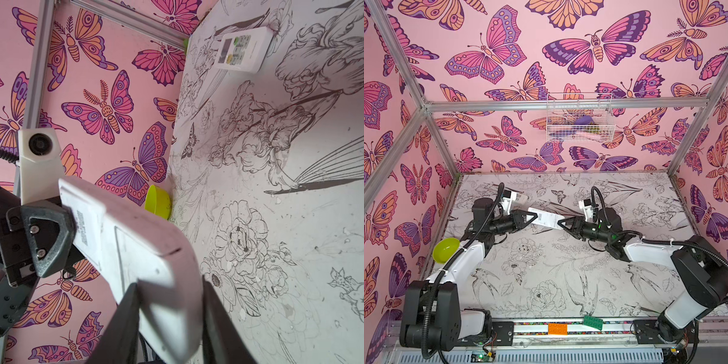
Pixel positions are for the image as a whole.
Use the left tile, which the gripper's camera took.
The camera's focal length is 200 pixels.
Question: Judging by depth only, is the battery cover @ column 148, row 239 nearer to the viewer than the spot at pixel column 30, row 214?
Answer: Yep.

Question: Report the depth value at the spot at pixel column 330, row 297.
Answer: About 18 cm.

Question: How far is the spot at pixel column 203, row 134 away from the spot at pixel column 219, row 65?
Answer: About 13 cm.

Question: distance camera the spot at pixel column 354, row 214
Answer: About 18 cm.

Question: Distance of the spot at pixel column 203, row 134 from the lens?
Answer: About 44 cm.

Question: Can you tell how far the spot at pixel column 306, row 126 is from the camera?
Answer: About 22 cm.

